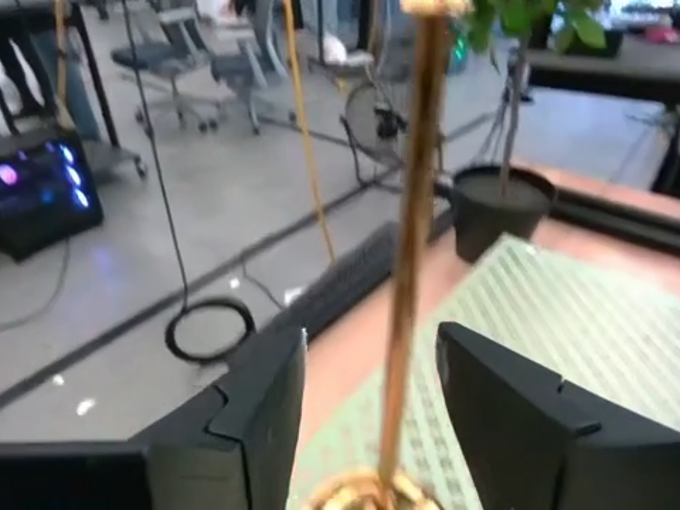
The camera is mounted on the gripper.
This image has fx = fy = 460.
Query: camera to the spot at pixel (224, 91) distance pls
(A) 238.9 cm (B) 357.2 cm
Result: B
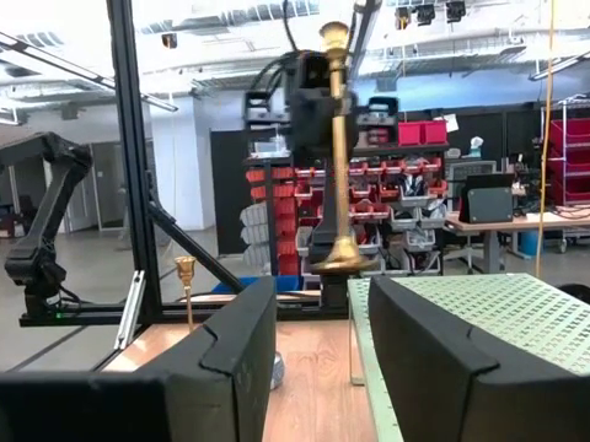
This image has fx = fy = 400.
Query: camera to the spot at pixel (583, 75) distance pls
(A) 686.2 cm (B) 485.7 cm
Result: B
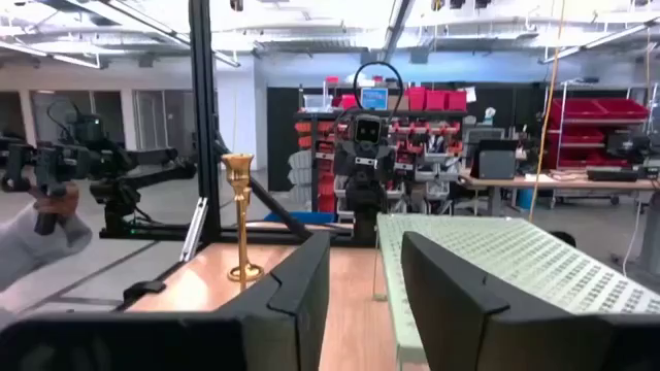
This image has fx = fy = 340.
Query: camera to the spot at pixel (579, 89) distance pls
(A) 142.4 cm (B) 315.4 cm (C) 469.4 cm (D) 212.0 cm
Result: C
